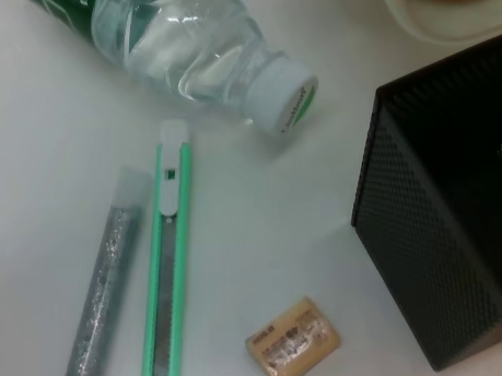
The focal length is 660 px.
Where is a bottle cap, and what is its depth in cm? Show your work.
Position in the image: (282, 93)
Edges: (259, 127), (300, 65)
Apparent size = sqrt((300 - 259)^2 + (127 - 65)^2) = 74 px
Real size: about 3.1 cm
Distance = focal length * real size / apparent size = 660 * 3.1 / 74 = 27.6 cm
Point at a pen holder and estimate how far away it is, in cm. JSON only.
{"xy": [464, 154], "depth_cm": 27.2}
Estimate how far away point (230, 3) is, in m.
0.286
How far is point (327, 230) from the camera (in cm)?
28.9
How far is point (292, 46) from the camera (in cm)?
33.0
